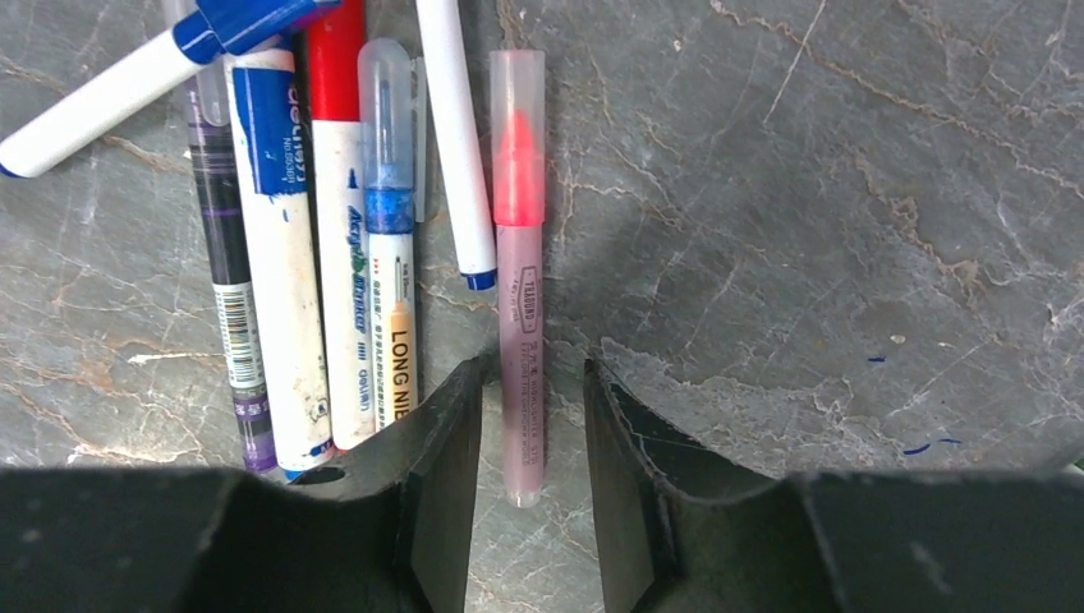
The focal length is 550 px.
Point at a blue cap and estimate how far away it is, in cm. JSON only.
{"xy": [232, 24], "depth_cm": 10.9}
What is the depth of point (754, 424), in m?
0.154
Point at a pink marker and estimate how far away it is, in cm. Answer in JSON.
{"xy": [517, 67], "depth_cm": 12.2}
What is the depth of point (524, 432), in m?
0.150
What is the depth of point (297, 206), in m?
0.133
